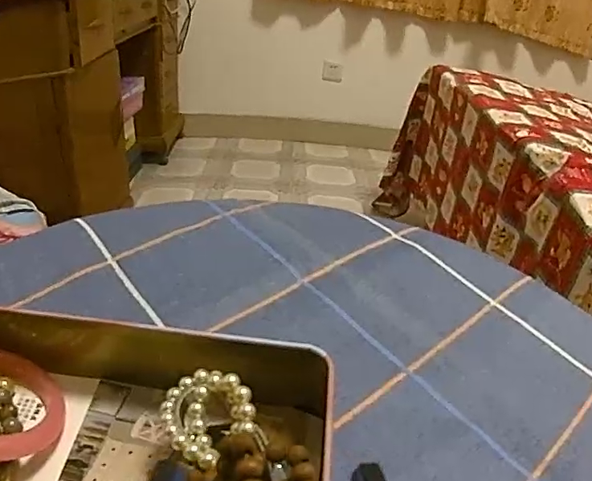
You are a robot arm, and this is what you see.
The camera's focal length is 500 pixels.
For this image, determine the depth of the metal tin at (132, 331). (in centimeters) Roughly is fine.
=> Roughly 21 cm.
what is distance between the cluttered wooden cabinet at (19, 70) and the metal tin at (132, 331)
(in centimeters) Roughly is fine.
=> Roughly 102 cm.
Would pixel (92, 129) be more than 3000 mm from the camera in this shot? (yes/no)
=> No.
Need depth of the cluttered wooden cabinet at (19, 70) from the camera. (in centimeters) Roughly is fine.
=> Roughly 95 cm.
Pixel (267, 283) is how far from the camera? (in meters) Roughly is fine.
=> Roughly 0.31 m.
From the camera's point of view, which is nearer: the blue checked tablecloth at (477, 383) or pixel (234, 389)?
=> Pixel (234, 389).
